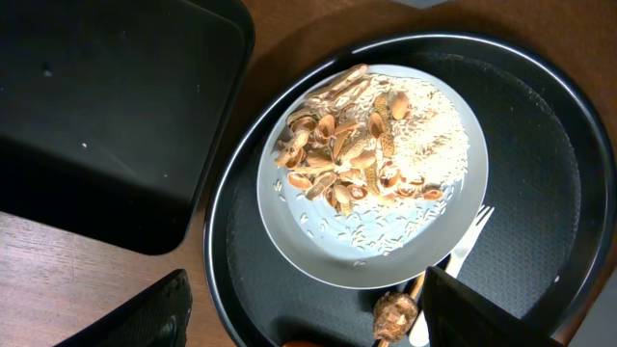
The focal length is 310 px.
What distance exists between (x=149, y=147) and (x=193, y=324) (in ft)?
0.56

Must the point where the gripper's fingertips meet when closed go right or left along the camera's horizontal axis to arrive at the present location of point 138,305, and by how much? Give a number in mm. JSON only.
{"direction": "left", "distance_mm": 37}

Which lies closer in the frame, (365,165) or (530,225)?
(365,165)

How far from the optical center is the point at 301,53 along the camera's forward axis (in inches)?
9.37

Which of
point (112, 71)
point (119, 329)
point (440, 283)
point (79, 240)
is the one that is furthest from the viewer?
point (79, 240)

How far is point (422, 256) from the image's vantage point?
0.28 meters

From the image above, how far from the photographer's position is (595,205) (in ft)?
0.94

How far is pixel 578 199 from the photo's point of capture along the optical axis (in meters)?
0.29

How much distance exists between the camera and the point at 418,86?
0.23 m

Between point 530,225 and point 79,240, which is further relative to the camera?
point 530,225

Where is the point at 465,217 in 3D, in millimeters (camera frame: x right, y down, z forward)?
(134, 37, 266)

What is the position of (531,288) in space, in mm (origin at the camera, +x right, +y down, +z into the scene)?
(228, 117, 316)

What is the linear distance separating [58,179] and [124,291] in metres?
0.11

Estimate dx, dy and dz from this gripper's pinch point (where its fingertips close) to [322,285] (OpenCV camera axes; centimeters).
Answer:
(1.4, 7.1, 19.9)

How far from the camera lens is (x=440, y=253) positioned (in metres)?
0.27

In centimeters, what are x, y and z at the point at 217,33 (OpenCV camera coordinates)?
(-6.7, -10.4, 22.9)

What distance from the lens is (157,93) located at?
0.773 ft

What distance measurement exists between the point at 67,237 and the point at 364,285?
25.8cm

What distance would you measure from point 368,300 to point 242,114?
0.21 meters

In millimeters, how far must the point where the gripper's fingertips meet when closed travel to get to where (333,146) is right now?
151

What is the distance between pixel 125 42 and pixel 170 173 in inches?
3.95

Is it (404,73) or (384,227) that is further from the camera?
(384,227)

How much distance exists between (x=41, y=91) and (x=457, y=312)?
294 mm

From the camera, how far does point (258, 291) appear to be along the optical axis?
29.0 centimetres

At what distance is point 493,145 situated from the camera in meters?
0.27

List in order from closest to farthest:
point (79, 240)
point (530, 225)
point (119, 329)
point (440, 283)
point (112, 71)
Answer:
point (119, 329), point (440, 283), point (112, 71), point (79, 240), point (530, 225)

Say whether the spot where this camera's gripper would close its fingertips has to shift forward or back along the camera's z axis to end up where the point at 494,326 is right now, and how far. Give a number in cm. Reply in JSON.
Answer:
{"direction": "back", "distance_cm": 3.4}
